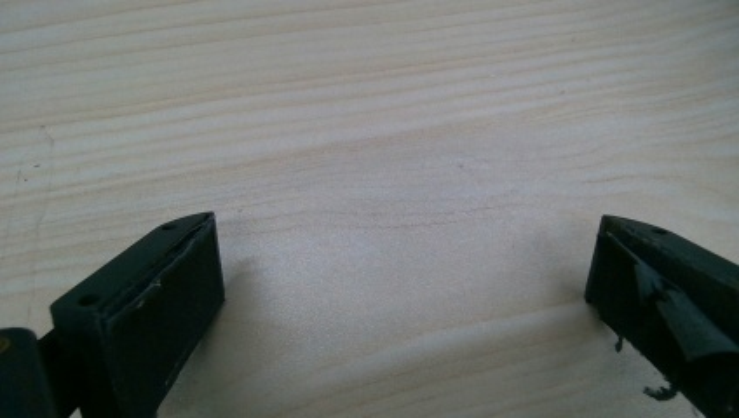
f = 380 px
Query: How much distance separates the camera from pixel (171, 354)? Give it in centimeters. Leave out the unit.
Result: 7.5
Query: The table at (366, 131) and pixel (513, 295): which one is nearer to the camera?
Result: pixel (513, 295)
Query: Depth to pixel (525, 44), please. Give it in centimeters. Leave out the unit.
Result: 16.4
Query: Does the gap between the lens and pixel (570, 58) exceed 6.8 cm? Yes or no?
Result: yes
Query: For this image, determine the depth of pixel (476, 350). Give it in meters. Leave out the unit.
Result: 0.119
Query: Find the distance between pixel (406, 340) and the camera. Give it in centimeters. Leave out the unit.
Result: 12.0
